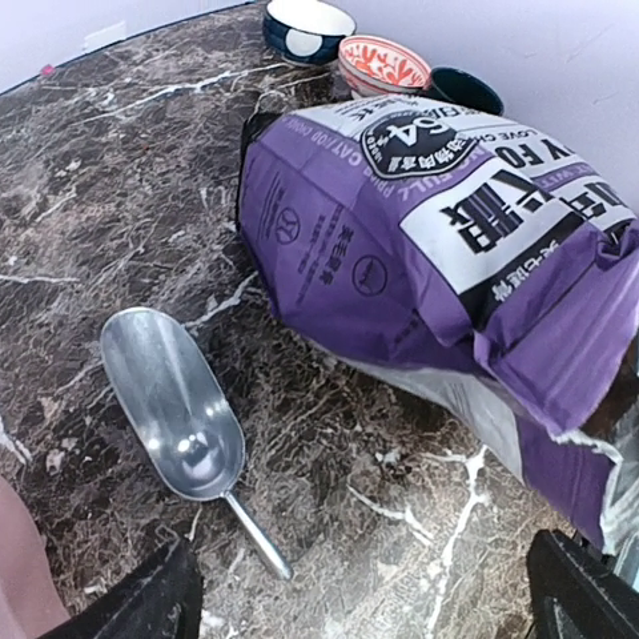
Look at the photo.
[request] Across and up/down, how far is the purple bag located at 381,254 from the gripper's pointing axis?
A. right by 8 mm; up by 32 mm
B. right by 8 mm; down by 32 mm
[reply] A.
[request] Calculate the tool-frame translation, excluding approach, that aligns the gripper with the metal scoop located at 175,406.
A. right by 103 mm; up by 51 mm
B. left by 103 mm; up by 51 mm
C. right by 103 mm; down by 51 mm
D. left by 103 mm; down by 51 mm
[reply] D.
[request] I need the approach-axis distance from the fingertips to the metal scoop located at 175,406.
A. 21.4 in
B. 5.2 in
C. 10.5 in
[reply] B.
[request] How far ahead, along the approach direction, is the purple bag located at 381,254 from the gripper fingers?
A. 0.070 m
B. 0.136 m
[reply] B.
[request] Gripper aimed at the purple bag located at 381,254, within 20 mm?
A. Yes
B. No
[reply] B.
